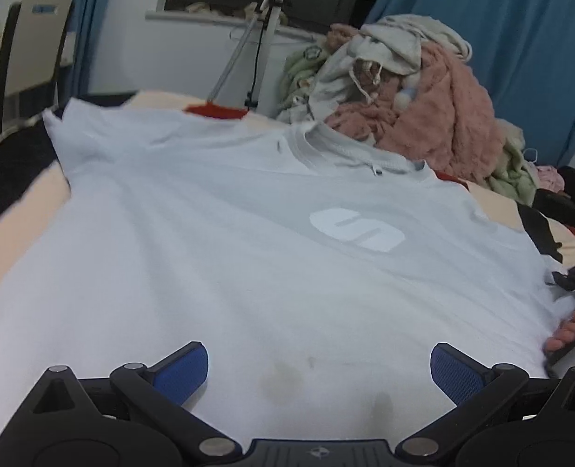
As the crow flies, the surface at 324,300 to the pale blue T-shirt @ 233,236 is 0.09 metres.
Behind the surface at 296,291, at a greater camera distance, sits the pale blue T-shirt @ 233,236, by 0.04 metres.
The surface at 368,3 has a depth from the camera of 1.47 metres.
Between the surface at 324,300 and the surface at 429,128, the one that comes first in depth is the surface at 324,300.
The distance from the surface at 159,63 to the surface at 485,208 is 1.72 metres.
